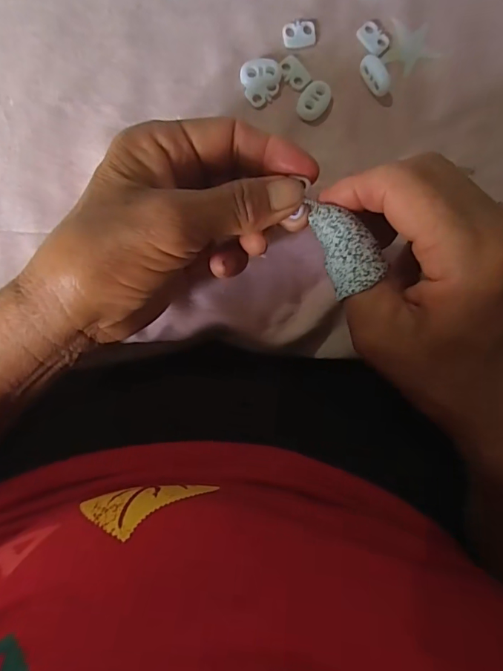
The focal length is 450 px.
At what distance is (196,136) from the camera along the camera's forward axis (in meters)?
0.196

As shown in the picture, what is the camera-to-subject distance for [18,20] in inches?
9.44

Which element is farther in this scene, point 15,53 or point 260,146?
point 15,53

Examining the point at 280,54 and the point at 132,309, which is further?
the point at 280,54

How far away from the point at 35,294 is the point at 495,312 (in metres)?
0.174

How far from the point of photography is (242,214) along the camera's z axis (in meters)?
0.189

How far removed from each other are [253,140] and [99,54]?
11.5cm

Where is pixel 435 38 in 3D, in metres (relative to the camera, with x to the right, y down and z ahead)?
(0.105, -0.169, 0.256)

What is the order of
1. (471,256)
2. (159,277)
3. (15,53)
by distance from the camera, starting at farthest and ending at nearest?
(15,53) → (159,277) → (471,256)

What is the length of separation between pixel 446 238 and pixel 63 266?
0.142 metres

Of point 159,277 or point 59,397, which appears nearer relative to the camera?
point 159,277

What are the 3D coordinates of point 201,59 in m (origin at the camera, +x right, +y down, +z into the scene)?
(-0.027, -0.151, 0.247)

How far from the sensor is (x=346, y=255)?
0.619ft

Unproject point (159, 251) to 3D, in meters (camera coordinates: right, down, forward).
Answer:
(-0.036, -0.032, 0.175)

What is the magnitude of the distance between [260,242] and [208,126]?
5.4 centimetres

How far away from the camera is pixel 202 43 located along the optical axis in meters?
0.247

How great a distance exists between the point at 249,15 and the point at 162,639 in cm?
29.0

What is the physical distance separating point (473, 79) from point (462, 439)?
0.672ft

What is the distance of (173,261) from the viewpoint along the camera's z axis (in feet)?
0.593

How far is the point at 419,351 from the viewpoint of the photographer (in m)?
0.180

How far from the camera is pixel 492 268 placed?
0.514 feet

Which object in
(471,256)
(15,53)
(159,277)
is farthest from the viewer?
(15,53)

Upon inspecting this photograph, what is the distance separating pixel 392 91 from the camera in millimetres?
254
